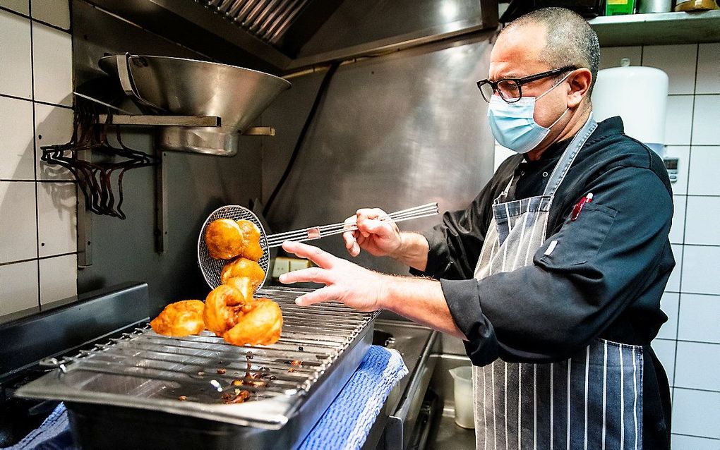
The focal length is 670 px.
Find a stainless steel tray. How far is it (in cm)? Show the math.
Pixel: (201, 377)
Opposite edges: (20, 391), (365, 351)
Size in the image = √((365 - 20)² + (391 - 351)²) = 347 px
Actual size ≈ 46.0 cm
Distance = focal length × actual size / size in the image = 670 × 46.0 / 347 = 88.8 cm
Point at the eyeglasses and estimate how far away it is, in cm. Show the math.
Pixel: (514, 84)
Opposite edges: (481, 94), (577, 68)
Size in the image = √((577 - 481)² + (94 - 68)²) = 99 px
Actual size ≈ 17.4 cm
Distance = focal length × actual size / size in the image = 670 × 17.4 / 99 = 117.8 cm
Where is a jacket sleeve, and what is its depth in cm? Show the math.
Pixel: (569, 275)
Opposite edges: (469, 355), (670, 197)
Size in the image = √((670 - 469)² + (355 - 197)²) = 256 px
Actual size ≈ 36.5 cm
Distance = focal length × actual size / size in the image = 670 × 36.5 / 256 = 95.5 cm
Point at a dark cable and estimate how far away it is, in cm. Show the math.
Pixel: (301, 135)
Opposite edges: (264, 215), (336, 61)
Size in the image = √((336 - 264)² + (215 - 61)²) = 170 px
Actual size ≈ 45.7 cm
Distance = focal length × actual size / size in the image = 670 × 45.7 / 170 = 180.1 cm
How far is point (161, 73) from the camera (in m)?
1.097
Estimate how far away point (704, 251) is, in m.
1.654
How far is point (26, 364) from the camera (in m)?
0.958
